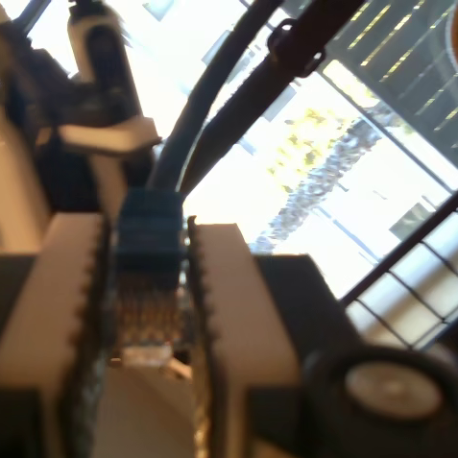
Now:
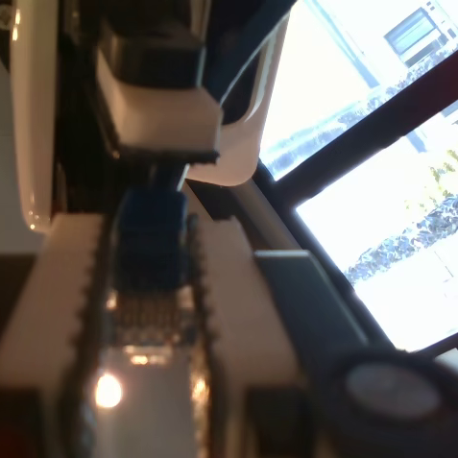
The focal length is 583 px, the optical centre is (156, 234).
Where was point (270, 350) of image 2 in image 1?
on the gripper
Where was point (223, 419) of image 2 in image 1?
on the gripper
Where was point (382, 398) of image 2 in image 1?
on the gripper
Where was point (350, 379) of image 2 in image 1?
on the gripper
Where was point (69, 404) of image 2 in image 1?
on the gripper
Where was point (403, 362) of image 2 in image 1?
on the gripper
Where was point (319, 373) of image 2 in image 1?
on the gripper
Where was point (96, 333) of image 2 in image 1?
on the gripper
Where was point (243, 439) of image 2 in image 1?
on the gripper
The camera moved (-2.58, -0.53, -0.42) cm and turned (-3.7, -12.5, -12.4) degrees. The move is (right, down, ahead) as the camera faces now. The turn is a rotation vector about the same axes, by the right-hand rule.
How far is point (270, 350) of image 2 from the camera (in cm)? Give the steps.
In image 1: it moves with the camera, so can't triangulate
Depth ≈ 8.1 cm
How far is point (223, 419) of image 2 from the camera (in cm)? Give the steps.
In image 1: it moves with the camera, so can't triangulate
Depth ≈ 7.0 cm
